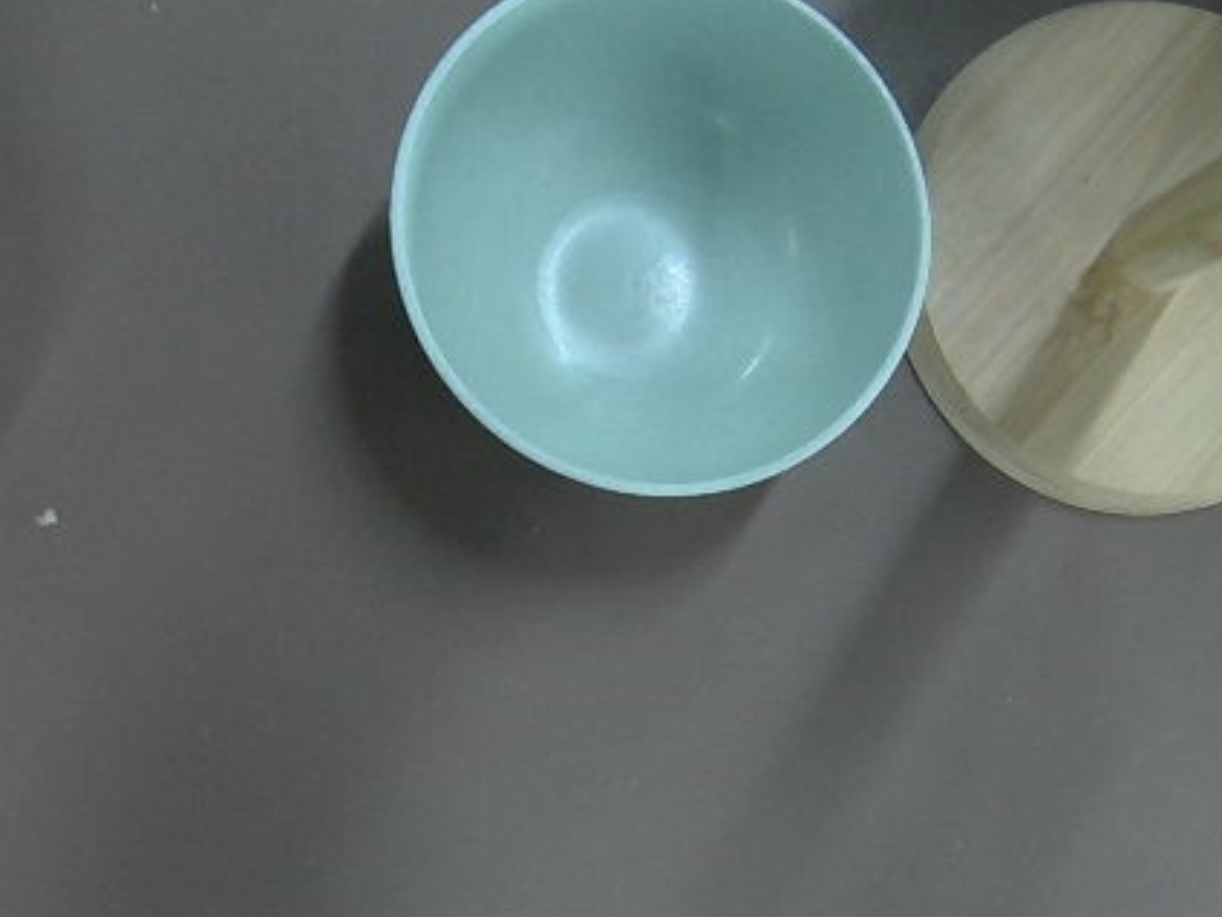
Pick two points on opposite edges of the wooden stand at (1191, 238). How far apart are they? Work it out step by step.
Physical span ≈ 14.6 cm
Opposite edges: (1191, 10), (1191, 506)
Span in pixels = 506 − 10 = 496 px
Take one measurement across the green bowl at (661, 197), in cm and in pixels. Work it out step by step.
Physical span ≈ 13.2 cm
Opposite edges: (393, 226), (926, 226)
Span in pixels = 926 − 393 = 533 px
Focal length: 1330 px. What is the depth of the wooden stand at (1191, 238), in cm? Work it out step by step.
Distance from the camera = focal length × physical span ÷ span in pixels = 1330 × 14.6 ÷ 496 = 39.1 cm
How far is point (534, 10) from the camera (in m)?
0.329
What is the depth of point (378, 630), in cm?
37.2
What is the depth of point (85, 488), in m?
0.367
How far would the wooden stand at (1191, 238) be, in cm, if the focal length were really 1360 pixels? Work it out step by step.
Distance from the camera = focal length × physical span ÷ span in pixels = 1360 × 14.6 ÷ 496 = 40.0 cm
